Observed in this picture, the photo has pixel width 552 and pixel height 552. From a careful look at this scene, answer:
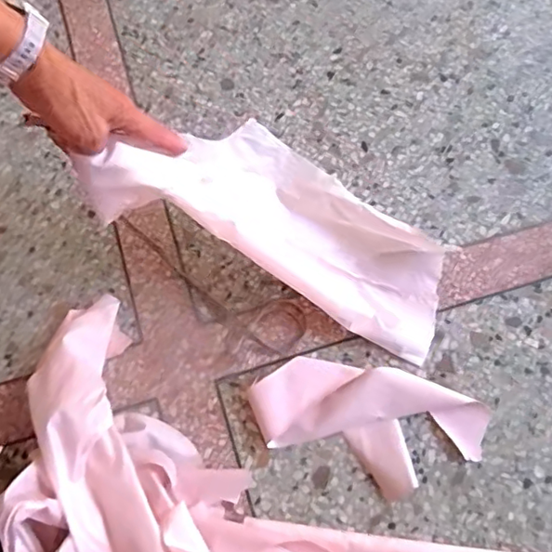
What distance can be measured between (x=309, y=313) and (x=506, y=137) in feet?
1.17

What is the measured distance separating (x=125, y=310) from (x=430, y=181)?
40.9 cm

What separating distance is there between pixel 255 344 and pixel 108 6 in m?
0.55

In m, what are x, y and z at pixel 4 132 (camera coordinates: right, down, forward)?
(-0.357, -0.188, 0.761)

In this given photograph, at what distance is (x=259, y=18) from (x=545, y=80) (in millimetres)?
406

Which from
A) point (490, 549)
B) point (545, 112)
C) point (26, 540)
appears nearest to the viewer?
point (26, 540)

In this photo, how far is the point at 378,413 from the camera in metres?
0.63

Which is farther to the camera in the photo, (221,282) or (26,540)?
(221,282)

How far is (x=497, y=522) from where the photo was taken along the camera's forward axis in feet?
1.95

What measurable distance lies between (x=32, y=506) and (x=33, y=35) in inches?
15.35

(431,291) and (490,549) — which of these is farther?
(431,291)

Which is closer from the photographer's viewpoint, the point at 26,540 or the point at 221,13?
the point at 26,540

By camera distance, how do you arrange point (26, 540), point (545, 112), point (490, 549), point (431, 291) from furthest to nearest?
point (545, 112) → point (431, 291) → point (490, 549) → point (26, 540)

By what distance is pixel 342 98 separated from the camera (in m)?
0.79

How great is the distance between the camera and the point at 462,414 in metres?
0.62

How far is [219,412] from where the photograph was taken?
2.083ft

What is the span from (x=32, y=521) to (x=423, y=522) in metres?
0.38

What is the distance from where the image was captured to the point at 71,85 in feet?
1.51

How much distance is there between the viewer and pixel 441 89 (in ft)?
2.60

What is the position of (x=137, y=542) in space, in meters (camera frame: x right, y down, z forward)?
(-0.129, 0.246, 0.537)

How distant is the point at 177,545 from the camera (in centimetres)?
52.4

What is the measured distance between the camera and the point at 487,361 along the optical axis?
65.4cm

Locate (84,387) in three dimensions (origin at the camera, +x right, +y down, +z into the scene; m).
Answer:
(-0.193, 0.112, 0.584)
